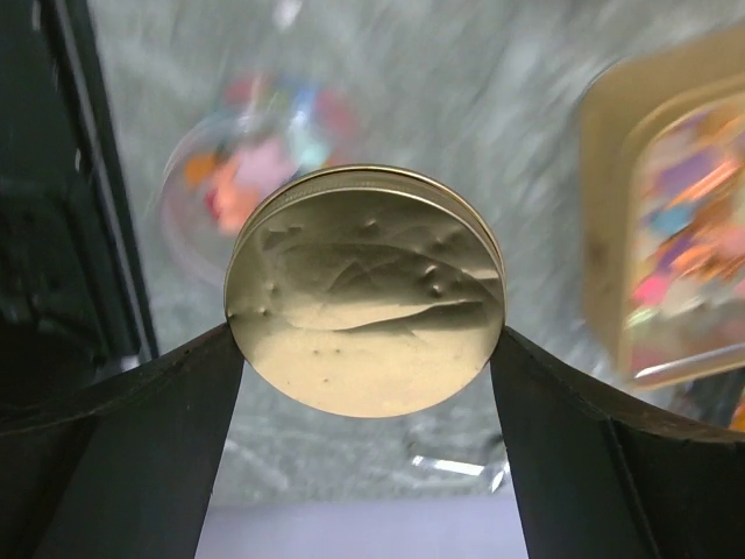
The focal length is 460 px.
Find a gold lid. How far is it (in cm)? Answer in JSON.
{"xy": [366, 278], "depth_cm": 12.3}
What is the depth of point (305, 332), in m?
0.135
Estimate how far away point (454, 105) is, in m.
0.211
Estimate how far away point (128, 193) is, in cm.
22.1
